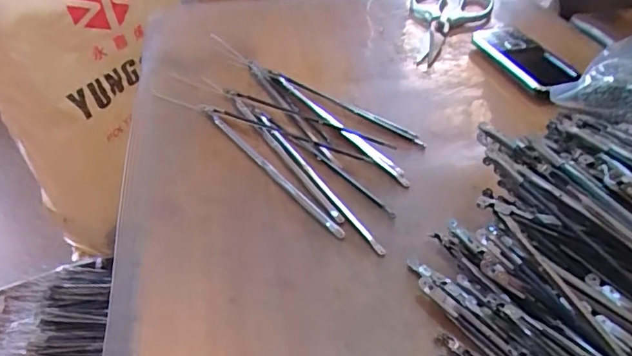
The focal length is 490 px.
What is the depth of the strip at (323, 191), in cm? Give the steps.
Edges: (257, 112), (383, 255)
Actual size ~ 14.1 cm
Size in pixels = sqrt((383 - 257)**2 + (255 - 112)**2) = 191 px
Depth = focal length * actual size / size in pixels = 490 * 14.1 / 191 = 36.2 cm
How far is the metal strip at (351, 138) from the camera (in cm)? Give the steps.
Edges: (278, 77), (410, 184)
Actual size ~ 14.0 cm
Size in pixels = sqrt((410 - 278)**2 + (184 - 77)**2) = 170 px
Depth = focal length * actual size / size in pixels = 490 * 14.0 / 170 = 40.4 cm
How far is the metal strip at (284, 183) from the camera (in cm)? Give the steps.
Edges: (208, 113), (343, 237)
Actual size ~ 13.9 cm
Size in pixels = sqrt((343 - 208)**2 + (237 - 113)**2) = 183 px
Depth = focal length * actual size / size in pixels = 490 * 13.9 / 183 = 37.2 cm
